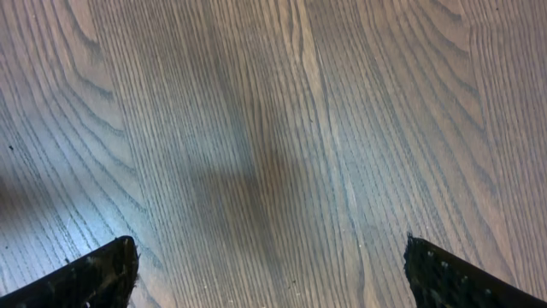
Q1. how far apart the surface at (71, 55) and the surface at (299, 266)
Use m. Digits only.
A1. 0.247

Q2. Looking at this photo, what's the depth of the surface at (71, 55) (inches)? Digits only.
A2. 8.3

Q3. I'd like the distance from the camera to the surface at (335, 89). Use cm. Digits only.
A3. 22.7

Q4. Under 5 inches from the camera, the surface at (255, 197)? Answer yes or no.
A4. no

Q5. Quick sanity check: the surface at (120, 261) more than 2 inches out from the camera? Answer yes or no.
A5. yes

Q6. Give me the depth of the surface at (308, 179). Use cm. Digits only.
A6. 22.9

